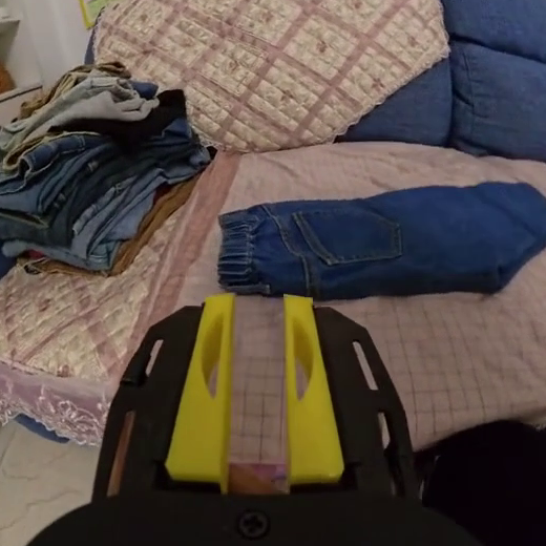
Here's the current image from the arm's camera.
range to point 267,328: 19 in
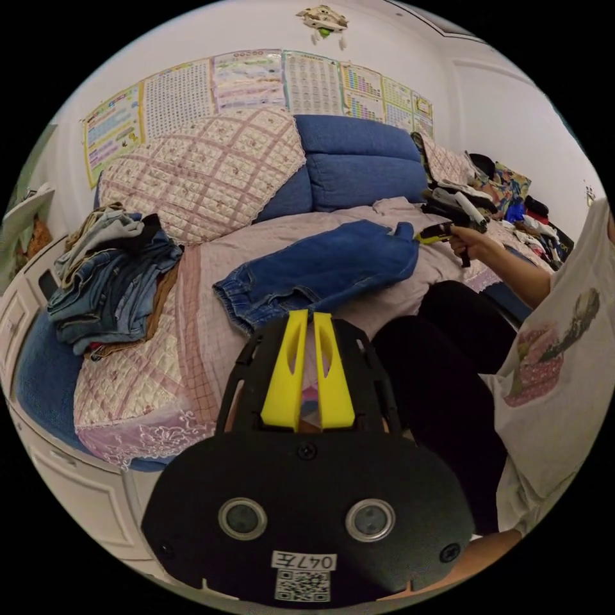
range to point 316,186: 45 in
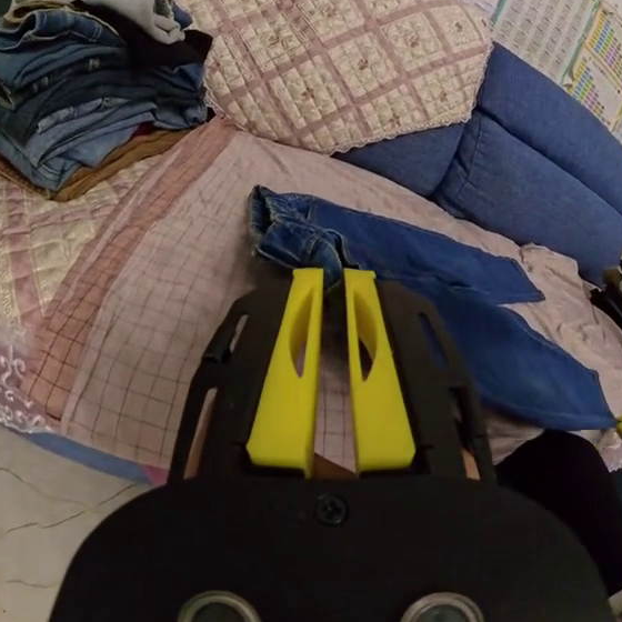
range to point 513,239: 50 in
